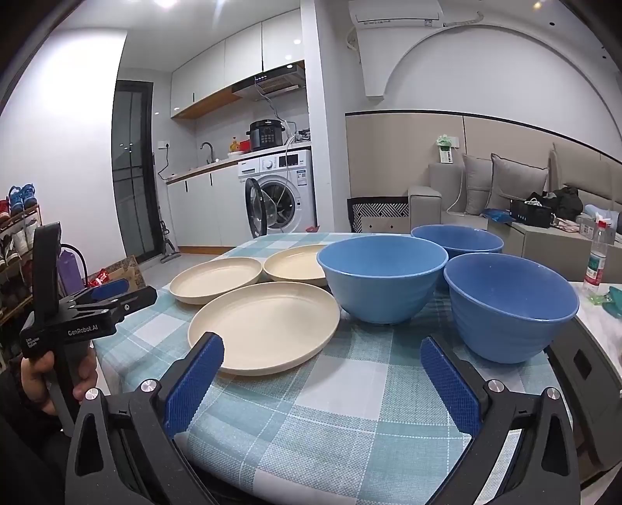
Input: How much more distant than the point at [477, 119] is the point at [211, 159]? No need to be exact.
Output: 1.0 m.
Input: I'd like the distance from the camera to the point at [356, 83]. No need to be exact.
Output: 1.6 m.
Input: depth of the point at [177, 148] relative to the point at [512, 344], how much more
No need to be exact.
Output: 2.0 m.
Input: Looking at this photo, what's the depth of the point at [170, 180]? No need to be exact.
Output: 2.1 m.
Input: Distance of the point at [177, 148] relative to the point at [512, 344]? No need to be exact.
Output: 3.2 m.
